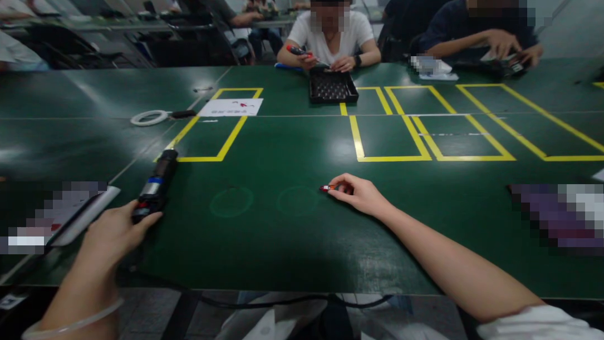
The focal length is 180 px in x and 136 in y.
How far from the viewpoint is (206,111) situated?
713 millimetres

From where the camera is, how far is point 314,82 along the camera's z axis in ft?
2.64

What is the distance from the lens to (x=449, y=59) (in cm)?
81.9

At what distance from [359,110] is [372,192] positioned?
1.606 feet

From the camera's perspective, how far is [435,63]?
0.80 metres

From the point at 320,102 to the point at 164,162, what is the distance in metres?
0.57

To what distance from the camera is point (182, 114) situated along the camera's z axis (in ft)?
2.35

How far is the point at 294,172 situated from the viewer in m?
0.46

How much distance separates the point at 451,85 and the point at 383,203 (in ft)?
2.93

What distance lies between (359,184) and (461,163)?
30.9 cm

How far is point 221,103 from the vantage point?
2.495 ft

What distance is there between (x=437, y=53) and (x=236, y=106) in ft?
3.36

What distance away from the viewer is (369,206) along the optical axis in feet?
0.96

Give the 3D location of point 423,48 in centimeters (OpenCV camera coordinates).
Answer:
(60.9, -80.8, 83.3)

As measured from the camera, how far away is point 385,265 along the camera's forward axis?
266 mm

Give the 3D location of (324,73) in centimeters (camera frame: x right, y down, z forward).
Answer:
(11.9, -64.3, 89.5)

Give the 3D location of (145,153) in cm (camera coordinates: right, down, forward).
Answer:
(-45.1, -6.2, 57.6)
